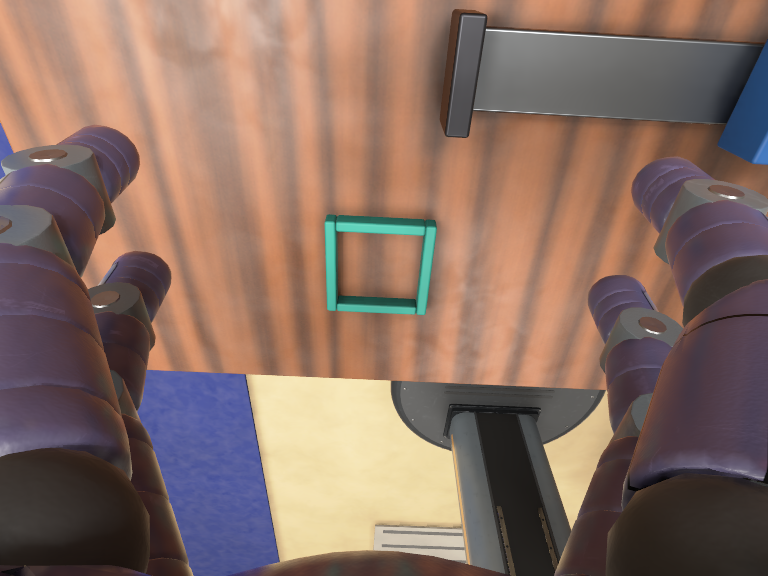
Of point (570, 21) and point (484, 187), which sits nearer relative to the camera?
point (570, 21)

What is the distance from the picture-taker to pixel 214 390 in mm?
1572

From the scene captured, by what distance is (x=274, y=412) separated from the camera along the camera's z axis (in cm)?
166.4

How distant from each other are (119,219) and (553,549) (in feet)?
3.355

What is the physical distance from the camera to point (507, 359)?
0.399 meters

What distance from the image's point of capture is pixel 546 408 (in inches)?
48.94

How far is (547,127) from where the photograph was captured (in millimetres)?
283

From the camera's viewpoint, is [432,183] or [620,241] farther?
[620,241]

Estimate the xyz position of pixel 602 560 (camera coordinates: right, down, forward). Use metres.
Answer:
(0.040, 0.049, 0.080)

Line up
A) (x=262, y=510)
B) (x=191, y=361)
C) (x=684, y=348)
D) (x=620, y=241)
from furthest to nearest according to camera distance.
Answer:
(x=262, y=510), (x=191, y=361), (x=620, y=241), (x=684, y=348)

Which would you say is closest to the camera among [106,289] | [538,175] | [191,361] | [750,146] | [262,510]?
[106,289]

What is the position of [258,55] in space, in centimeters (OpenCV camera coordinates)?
(-7.4, -13.8, 26.1)

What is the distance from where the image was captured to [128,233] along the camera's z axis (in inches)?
13.00

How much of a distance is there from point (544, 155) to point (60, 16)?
11.86 inches

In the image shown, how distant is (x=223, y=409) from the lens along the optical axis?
5.350ft

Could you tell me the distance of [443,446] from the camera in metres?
1.349

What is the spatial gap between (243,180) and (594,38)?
0.232 metres

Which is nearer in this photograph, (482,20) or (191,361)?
(482,20)

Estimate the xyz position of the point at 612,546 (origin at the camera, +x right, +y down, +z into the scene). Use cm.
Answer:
(2.5, 2.8, 4.9)

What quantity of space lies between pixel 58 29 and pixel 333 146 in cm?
16.8

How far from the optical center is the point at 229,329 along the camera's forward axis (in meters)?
0.383

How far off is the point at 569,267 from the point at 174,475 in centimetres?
202.4

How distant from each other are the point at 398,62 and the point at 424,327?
206 mm
